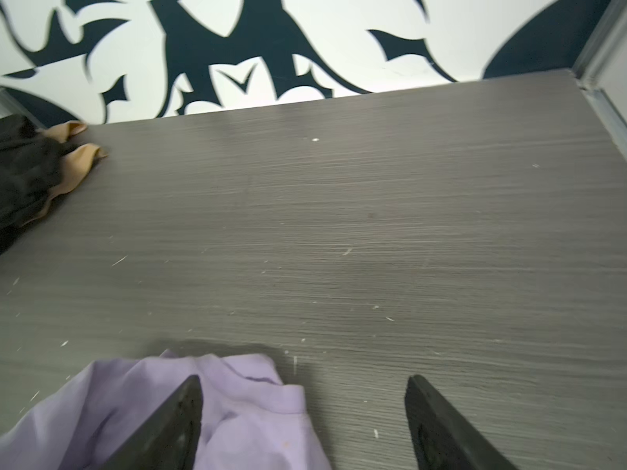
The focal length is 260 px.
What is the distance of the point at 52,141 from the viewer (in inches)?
18.86

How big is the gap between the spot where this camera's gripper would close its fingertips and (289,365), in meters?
0.20

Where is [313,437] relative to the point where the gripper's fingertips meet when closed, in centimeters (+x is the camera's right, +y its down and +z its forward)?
(0.3, 10.4, 12.1)

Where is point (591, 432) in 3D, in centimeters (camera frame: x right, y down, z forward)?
(21.6, 14.4, 20.7)

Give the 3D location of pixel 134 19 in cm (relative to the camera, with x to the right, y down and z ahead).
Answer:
(-30.8, -34.7, 44.8)

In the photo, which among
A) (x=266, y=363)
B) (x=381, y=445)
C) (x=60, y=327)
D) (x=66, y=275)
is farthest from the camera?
(x=66, y=275)

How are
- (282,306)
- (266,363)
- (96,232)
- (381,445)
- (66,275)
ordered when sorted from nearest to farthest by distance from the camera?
(381,445), (266,363), (282,306), (66,275), (96,232)

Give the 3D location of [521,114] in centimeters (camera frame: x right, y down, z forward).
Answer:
(29.7, -16.1, 38.1)

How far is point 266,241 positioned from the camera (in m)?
0.36

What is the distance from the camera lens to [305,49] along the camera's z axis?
45.8cm

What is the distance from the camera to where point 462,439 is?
0.208 ft

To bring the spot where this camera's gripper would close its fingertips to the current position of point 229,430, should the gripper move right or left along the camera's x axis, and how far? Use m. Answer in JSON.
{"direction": "left", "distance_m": 0.071}

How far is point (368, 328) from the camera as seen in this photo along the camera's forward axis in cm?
27.7

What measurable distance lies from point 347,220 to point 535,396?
9.40 inches

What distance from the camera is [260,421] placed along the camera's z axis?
0.23 m

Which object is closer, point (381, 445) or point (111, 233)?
point (381, 445)

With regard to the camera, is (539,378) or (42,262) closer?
(539,378)

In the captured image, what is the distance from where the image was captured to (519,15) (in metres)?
0.39

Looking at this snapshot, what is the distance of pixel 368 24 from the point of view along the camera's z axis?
1.382 feet

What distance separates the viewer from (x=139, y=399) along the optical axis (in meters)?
0.25

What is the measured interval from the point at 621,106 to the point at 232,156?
1.845 ft

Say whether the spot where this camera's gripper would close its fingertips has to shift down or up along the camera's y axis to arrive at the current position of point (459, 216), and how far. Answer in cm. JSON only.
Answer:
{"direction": "up", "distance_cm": 7.2}

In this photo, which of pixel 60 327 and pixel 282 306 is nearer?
pixel 282 306

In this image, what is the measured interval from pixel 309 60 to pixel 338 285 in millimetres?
387

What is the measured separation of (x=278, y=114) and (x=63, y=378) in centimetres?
48.9

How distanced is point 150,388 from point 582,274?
436mm

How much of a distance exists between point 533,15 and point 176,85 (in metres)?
0.62
